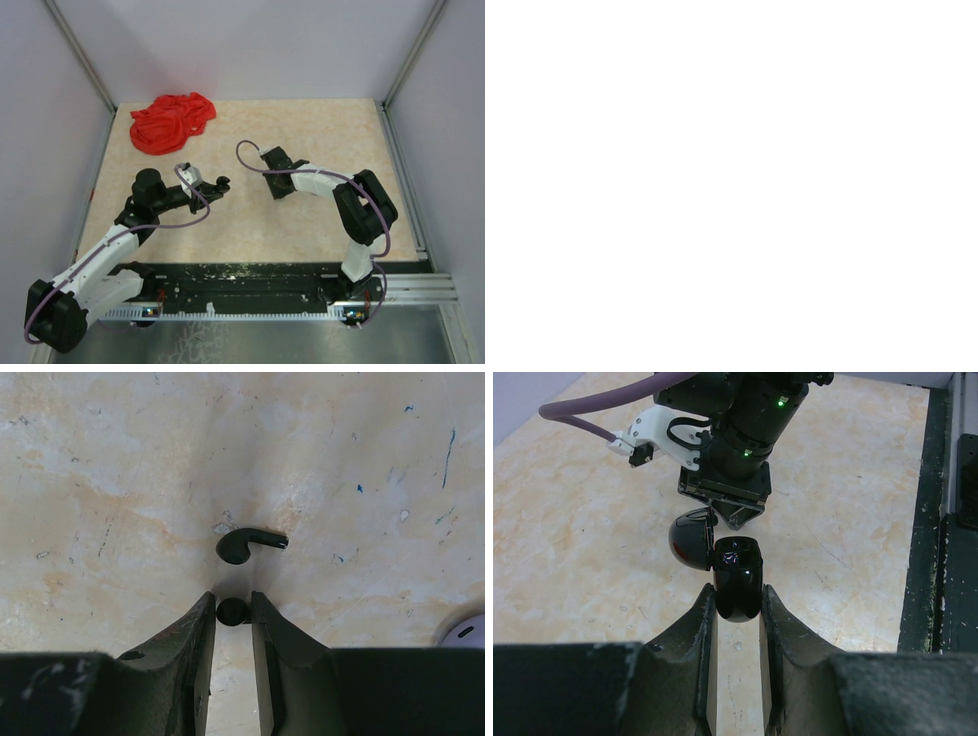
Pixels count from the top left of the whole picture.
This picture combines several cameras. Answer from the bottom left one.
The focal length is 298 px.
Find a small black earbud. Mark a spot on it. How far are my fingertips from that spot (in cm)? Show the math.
Where the fingertips would meet: pixel (235, 597), depth ≈ 14.9 cm
Small black earbud: pixel (231, 612), depth ≈ 14.6 cm
Forward = object depth − fingertip depth = 14.6 − 14.9 = -0.3 cm
Right of the fingertips ≈ -0.2 cm
Down from the fingertips ≈ 0.7 cm
Straight-line distance = √(forward² + right² + down²) = √((-0.3)² + (-0.2)² + 0.7²) = 0.8 cm
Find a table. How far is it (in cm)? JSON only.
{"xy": [114, 463], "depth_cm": 12.3}
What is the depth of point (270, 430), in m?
0.120
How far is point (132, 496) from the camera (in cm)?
12.9
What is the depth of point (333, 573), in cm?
14.8
